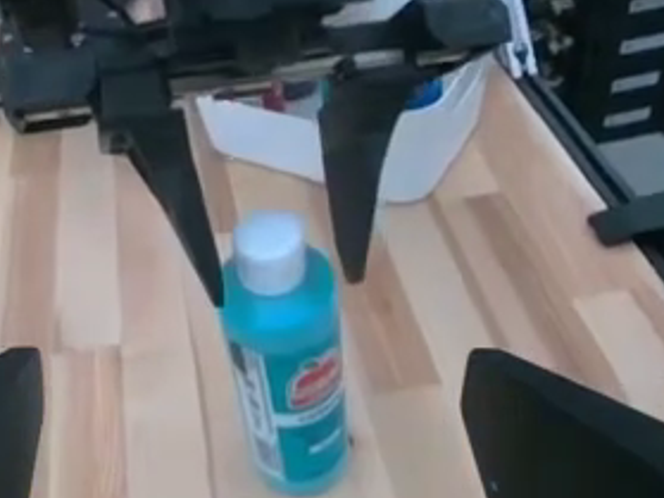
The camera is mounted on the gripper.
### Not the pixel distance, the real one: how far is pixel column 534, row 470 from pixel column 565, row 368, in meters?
0.365 m

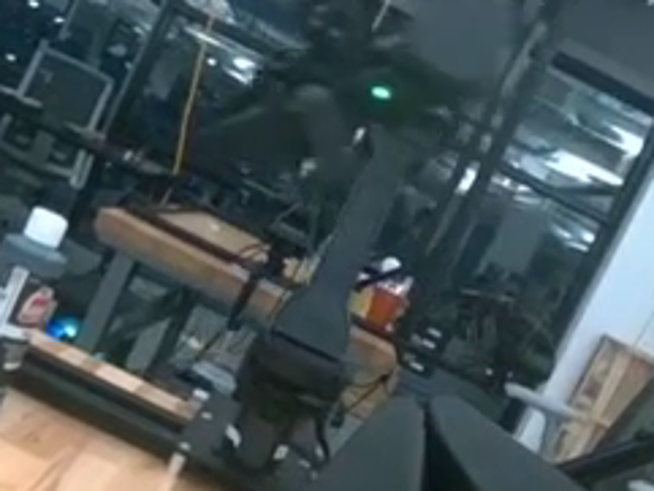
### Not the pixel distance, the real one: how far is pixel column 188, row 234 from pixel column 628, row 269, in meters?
2.679 m

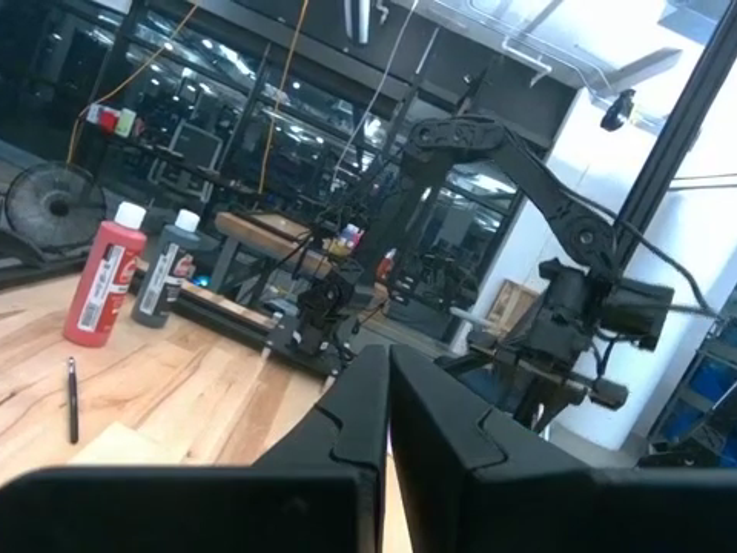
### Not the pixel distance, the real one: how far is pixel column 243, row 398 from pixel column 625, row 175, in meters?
4.135 m

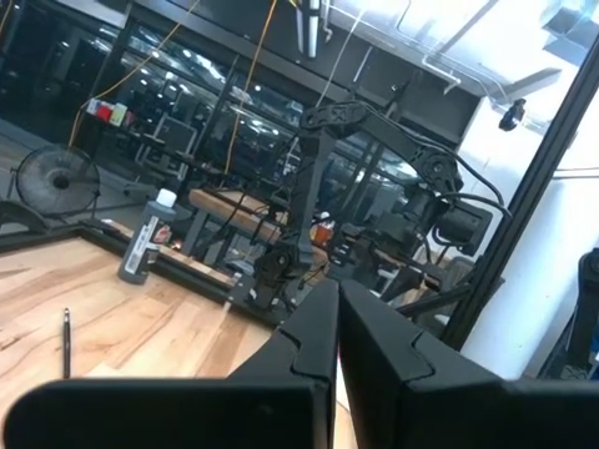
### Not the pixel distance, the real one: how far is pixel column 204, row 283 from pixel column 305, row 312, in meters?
0.746 m

